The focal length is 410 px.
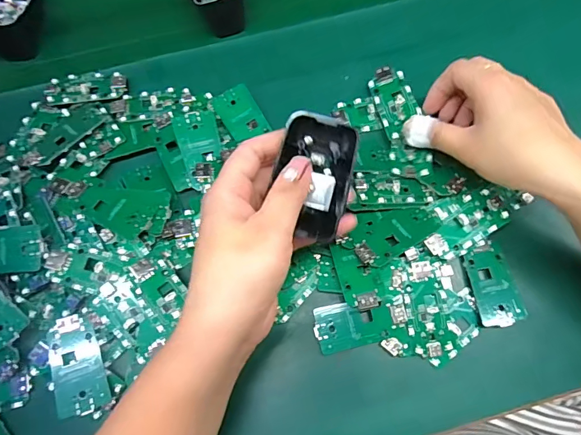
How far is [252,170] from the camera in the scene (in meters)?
0.23

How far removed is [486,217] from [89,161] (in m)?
0.31

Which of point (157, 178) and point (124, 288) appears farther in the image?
point (157, 178)

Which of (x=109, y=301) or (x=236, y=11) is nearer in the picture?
(x=109, y=301)

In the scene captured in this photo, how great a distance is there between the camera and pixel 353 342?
283 millimetres

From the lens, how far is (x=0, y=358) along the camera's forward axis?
11.17 inches

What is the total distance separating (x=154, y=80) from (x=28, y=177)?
0.416ft

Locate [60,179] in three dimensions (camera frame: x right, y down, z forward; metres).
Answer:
(-0.173, -0.029, 0.318)

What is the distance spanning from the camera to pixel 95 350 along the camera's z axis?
285 mm

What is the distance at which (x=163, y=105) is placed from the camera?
0.34 metres

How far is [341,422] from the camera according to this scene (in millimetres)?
293

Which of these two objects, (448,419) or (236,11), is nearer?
(448,419)

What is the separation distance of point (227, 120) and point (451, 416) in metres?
0.28

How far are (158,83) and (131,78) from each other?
23mm

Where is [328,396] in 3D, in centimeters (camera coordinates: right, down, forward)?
(2.8, 13.1, 29.6)

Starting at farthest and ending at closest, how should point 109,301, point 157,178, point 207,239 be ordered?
1. point 157,178
2. point 109,301
3. point 207,239

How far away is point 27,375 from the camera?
286 millimetres

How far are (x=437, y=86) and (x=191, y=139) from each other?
194mm

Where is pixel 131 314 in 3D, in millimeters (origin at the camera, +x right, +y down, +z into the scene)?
(-107, 66, 282)

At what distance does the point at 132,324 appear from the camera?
281 mm

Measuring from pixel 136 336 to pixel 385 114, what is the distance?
0.25m

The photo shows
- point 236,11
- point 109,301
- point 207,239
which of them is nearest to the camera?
point 207,239

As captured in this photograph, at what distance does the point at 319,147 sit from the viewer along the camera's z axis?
0.25 m
